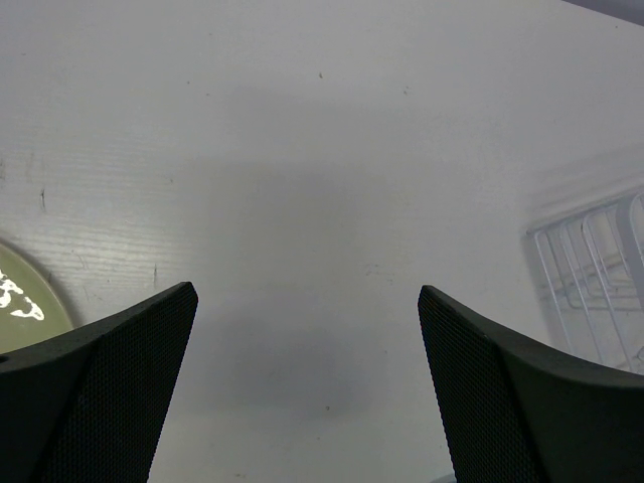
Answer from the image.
### The spot at pixel (x=547, y=414) vs the spot at pixel (x=257, y=192), which is nearer the lens?
1: the spot at pixel (x=257, y=192)
2: the spot at pixel (x=547, y=414)
2

### The spot at pixel (x=343, y=101) vs the spot at pixel (x=572, y=86), which is nearer the lens?
1: the spot at pixel (x=343, y=101)
2: the spot at pixel (x=572, y=86)
1

### The spot at pixel (x=609, y=292) vs the spot at pixel (x=264, y=53), which is nearer the lens?
1: the spot at pixel (x=264, y=53)
2: the spot at pixel (x=609, y=292)
1

### Distance between the spot at pixel (x=549, y=142) and the spot at pixel (x=264, y=53) please
1: 633mm
2: 302mm
3: 144mm
2

### the depth at the spot at pixel (x=549, y=142)?
1: 161mm
2: 405mm
3: 642mm
4: 256mm
2

### Checking: how far is the spot at pixel (x=572, y=86) from the spot at pixel (x=257, y=192)?
1: 371mm
2: 1603mm
3: 771mm
4: 179mm
1

